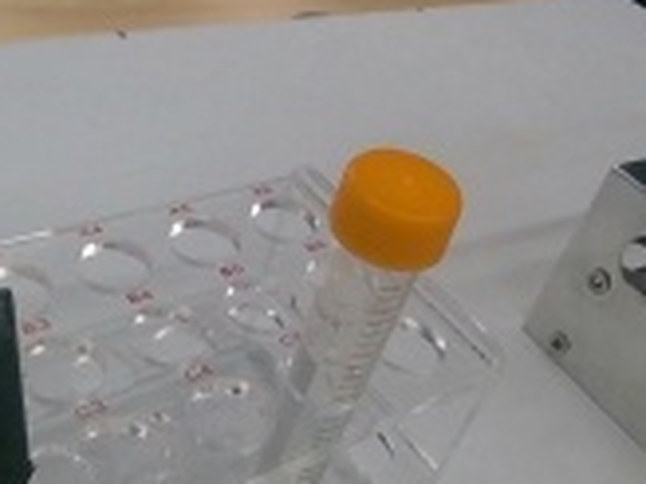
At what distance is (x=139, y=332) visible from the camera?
0.575ft

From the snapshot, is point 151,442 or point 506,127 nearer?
point 151,442

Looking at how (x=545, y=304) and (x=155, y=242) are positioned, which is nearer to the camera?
(x=155, y=242)

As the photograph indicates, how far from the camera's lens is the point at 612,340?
0.954ft

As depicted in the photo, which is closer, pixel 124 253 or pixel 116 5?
pixel 124 253

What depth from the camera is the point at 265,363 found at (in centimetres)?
17.4

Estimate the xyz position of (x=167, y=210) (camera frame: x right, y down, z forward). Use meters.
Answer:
(-0.038, -0.007, 0.209)

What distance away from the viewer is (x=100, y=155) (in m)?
0.343

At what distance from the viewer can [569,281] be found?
30.0 centimetres

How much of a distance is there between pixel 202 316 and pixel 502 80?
0.345m

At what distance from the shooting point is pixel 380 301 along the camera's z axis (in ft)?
0.499

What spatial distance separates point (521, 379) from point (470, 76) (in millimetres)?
228

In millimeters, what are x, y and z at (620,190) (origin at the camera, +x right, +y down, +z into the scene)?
(94, -16, 279)

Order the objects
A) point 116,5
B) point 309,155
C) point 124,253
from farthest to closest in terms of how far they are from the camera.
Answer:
point 116,5, point 309,155, point 124,253

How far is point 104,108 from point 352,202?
0.826 feet

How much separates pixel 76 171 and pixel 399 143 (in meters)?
0.153

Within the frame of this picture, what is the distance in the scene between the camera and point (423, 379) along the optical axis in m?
0.187

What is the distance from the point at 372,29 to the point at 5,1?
0.201 metres

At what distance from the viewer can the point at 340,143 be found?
1.296 feet

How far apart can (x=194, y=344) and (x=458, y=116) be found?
0.969 feet

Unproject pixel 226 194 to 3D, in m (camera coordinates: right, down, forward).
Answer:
(-0.025, -0.012, 0.221)

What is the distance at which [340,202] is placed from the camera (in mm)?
146

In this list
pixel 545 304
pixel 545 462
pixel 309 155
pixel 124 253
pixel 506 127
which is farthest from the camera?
pixel 506 127
